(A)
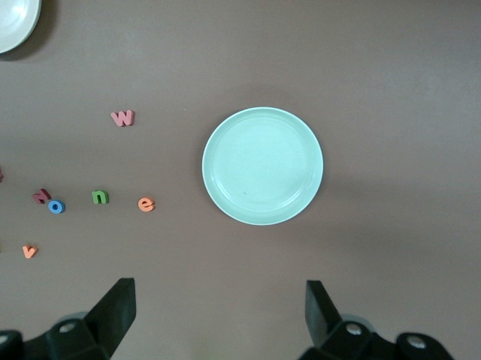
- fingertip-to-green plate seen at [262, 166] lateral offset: 0.049 m right
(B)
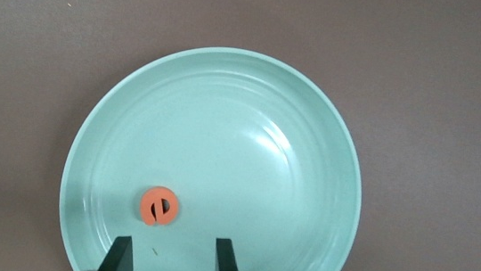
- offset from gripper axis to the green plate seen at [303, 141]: 0.086 m right, then 0.045 m up
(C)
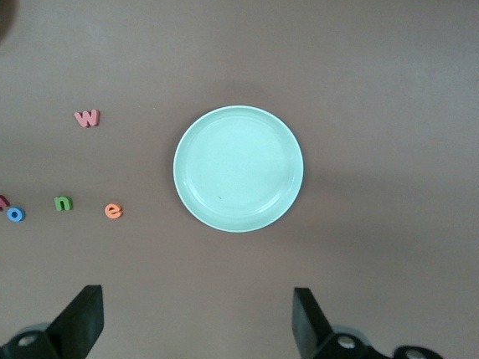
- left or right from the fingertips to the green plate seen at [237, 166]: right
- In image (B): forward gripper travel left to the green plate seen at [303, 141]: 0.084 m
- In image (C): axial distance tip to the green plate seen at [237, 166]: 0.356 m
